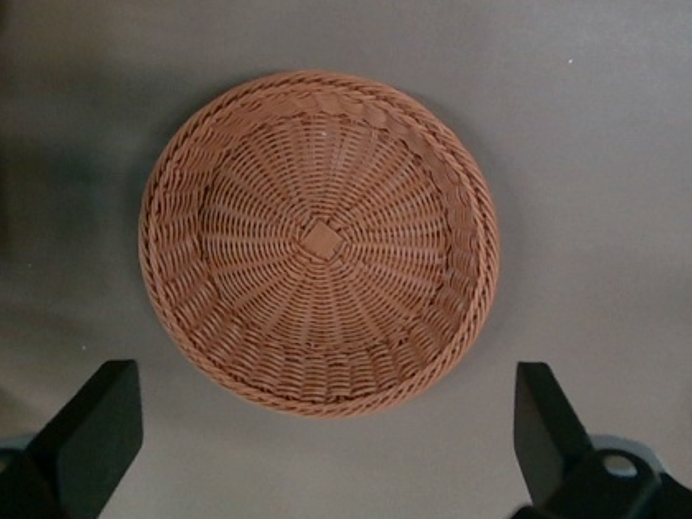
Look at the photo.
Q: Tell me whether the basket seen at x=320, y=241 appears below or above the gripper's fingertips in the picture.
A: Above
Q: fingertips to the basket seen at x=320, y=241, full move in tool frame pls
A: 1.5 inches left, 3.0 inches down, 15.2 inches forward
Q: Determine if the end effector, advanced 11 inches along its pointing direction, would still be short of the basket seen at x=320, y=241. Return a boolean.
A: True
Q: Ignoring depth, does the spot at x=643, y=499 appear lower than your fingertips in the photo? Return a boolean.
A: True
